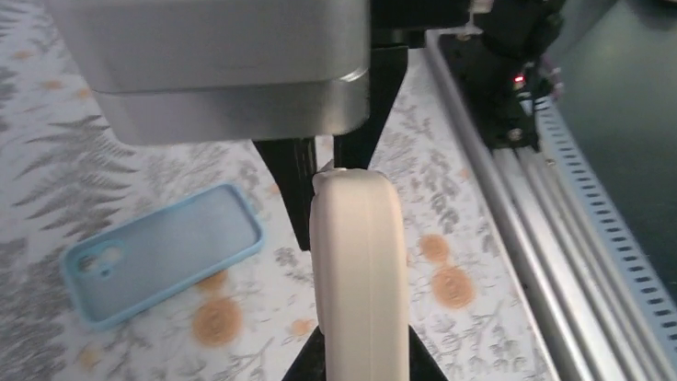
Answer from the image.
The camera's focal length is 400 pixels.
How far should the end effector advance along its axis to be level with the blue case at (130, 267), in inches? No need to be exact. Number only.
8
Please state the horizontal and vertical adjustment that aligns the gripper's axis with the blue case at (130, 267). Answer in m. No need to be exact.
left: 0.19 / down: 0.11
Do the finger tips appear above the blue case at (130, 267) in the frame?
no
